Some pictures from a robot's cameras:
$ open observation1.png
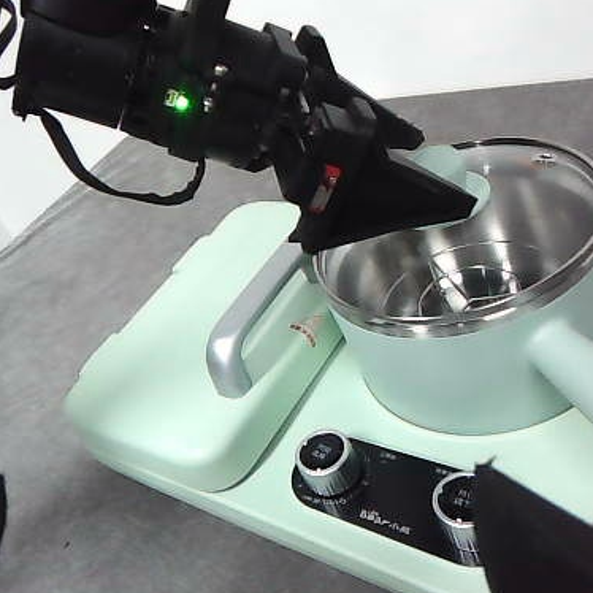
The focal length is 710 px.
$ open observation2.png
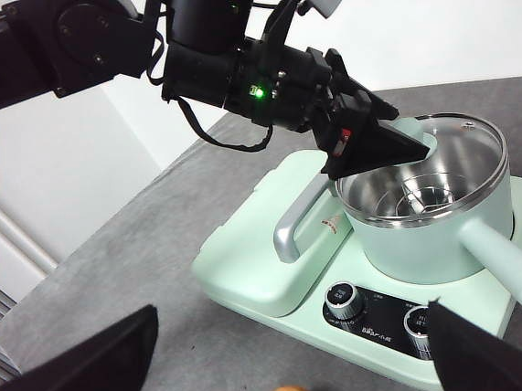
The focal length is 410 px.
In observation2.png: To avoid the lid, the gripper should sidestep left.
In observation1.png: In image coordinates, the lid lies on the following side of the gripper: right.
